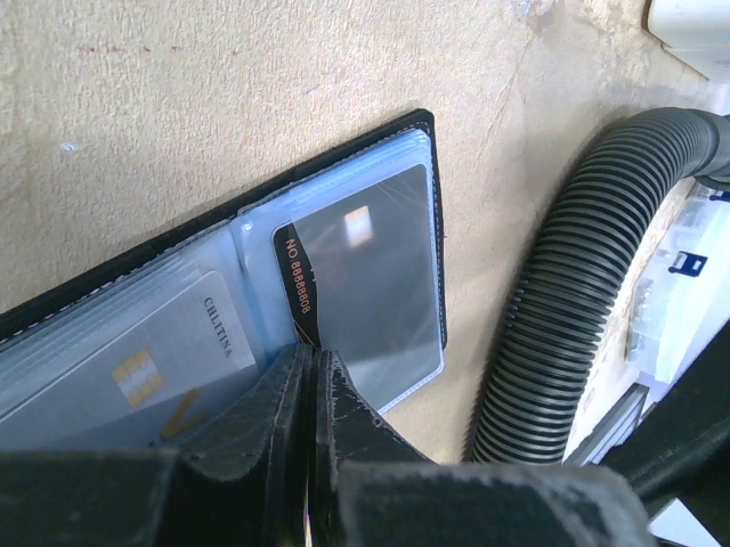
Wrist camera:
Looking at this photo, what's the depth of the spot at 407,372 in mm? 185 millimetres
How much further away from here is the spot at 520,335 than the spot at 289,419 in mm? 158 millimetres
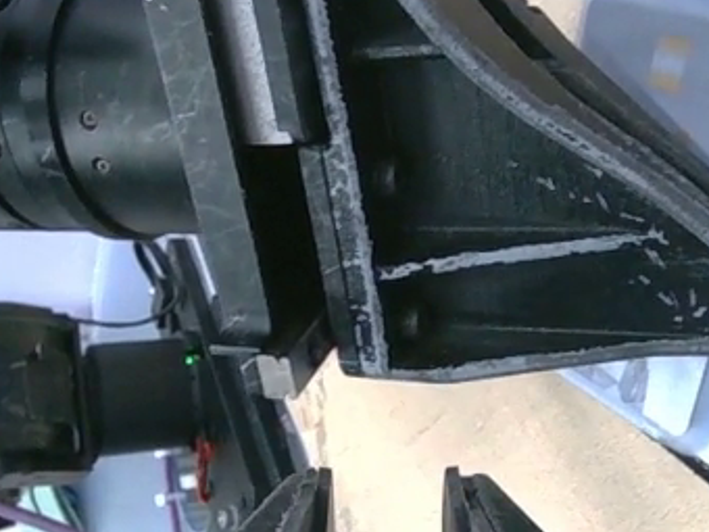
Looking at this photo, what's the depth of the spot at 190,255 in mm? 561 millimetres
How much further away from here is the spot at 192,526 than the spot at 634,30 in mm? 381 millimetres
